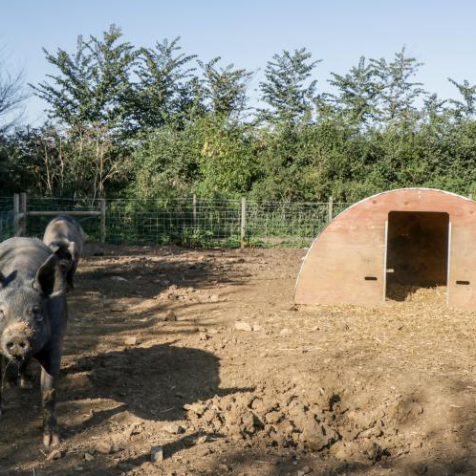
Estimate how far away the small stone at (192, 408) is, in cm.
428.9
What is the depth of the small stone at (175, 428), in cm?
390.0
